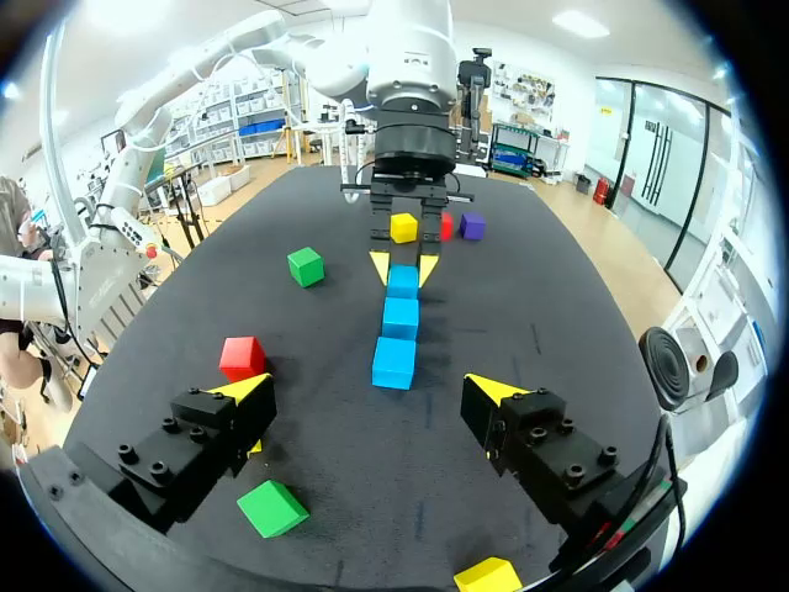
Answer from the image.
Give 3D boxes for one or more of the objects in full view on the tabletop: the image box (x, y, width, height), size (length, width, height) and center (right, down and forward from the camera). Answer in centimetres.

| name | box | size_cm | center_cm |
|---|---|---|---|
| blue cube | [372, 337, 45, 53] | [3.0, 2.8, 2.8] | [0.0, 5.5, 20.1] |

